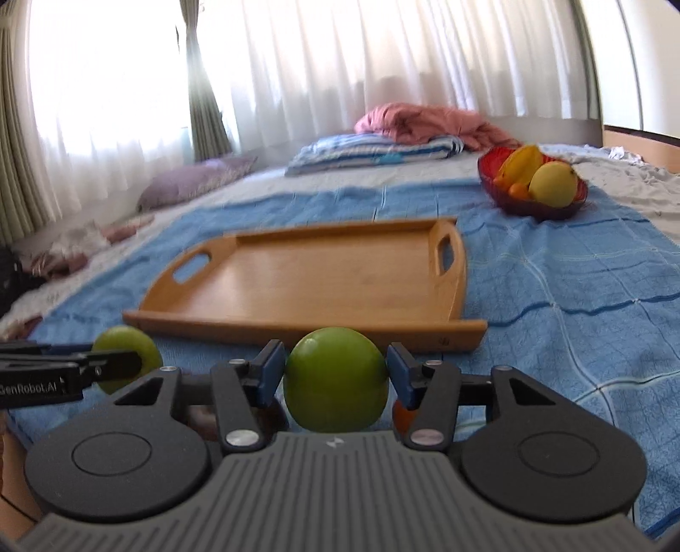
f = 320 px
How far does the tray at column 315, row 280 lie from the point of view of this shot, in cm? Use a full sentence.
The camera sees the tray at column 315, row 280 at a depth of 35.4 centimeters.
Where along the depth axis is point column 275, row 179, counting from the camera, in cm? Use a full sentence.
Point column 275, row 179 lies at roughly 128.7 centimeters from the camera.
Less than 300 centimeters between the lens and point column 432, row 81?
yes
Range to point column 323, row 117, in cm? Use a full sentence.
In this image, the depth of point column 323, row 117 is roughly 164.1 centimeters.
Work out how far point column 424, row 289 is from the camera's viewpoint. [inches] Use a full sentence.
The z-distance from the camera to point column 424, row 289 is 11.7 inches.
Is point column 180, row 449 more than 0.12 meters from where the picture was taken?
no
